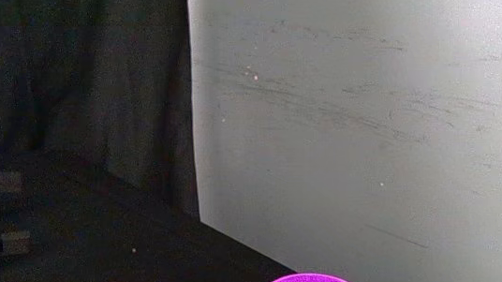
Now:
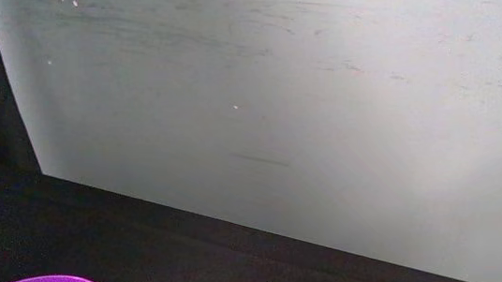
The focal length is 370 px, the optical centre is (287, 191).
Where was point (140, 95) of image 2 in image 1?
[294, 158]
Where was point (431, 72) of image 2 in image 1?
out of view
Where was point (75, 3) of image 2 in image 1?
[256, 77]
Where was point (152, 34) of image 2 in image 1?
[316, 109]
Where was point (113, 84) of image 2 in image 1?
[272, 146]
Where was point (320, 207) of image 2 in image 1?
out of view
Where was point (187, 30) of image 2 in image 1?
[349, 110]
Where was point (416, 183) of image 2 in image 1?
out of view
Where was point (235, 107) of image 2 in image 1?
[381, 184]
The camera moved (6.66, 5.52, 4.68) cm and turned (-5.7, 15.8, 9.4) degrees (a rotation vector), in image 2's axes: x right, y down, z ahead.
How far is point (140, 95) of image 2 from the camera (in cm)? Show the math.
Same point in image 1: (294, 158)
Lens distortion: small
Corrected for the turn = (294, 158) rotated by (5.7, -15.8, -9.4) degrees = (181, 126)
Disparity in x = 181 - 140 = 41 px
Pixels from centre = 181 - 287 = -106 px
Depth = (focal length * move right - pixels from centre * move ahead) / disparity = (370 * 6.66 - (-106) * 4.68) / 41 = (2464.2 - (-496.08)) / 41 = 2960.28 / 41 = 72.2 cm
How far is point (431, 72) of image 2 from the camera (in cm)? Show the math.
Same point in image 1: out of view, so can't triangulate
Depth by eye ~ 54.9 cm
